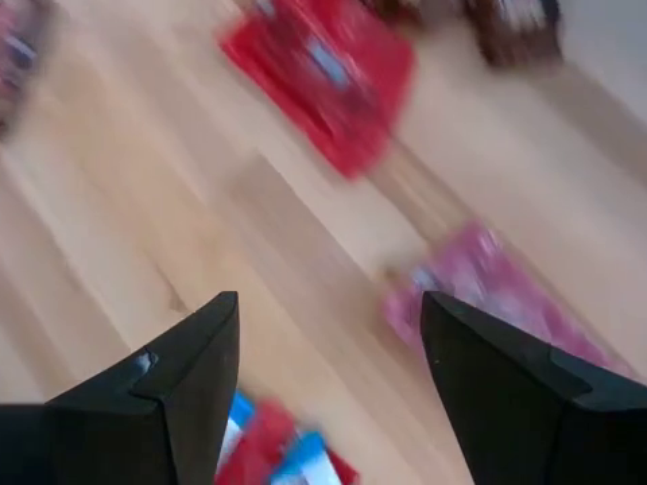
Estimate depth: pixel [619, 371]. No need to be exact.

about 0.19 m

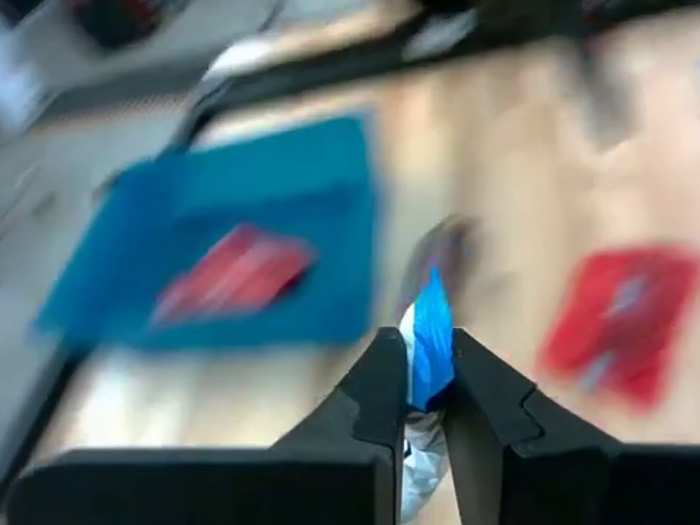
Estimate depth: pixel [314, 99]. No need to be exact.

about 0.55 m

